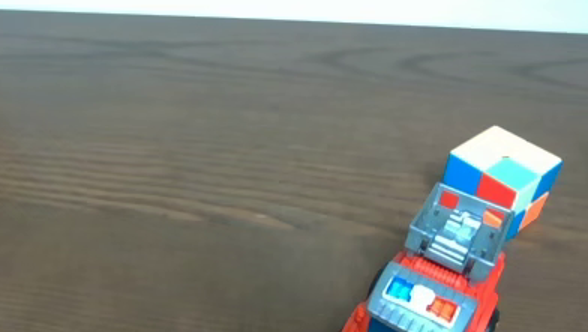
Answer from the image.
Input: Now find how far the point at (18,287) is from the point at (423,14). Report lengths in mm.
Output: About 505 mm
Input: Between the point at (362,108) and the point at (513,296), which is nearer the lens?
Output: The point at (513,296)
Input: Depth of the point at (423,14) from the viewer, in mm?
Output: About 587 mm
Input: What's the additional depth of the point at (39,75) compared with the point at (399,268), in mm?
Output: About 292 mm
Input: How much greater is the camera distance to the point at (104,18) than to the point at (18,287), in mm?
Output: About 325 mm
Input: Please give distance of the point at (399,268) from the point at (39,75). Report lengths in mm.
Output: About 444 mm
